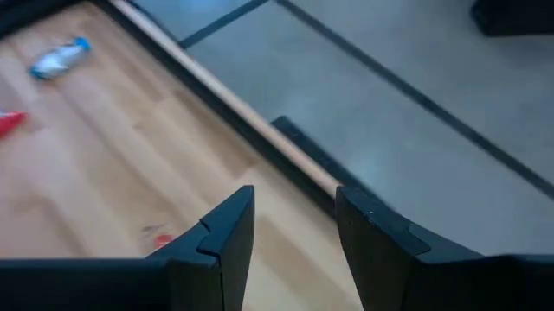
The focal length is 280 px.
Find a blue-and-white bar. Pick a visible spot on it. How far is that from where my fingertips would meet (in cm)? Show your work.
Where the fingertips would meet: pixel (302, 201), depth ≈ 10.9 cm
Blue-and-white bar: pixel (59, 57), depth ≈ 42.2 cm
Forward = object depth − fingertip depth = 42.2 − 10.9 = 31.3 cm
Right of the fingertips ≈ -33.7 cm
Down from the fingertips ≈ -16.5 cm
Straight-line distance = √(forward² + right² + down²) = √(31.3² + (-33.7)² + (-16.5)²) = 48.9 cm
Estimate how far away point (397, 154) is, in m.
1.353
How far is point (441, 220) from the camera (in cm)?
121.5
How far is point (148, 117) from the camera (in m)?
0.404
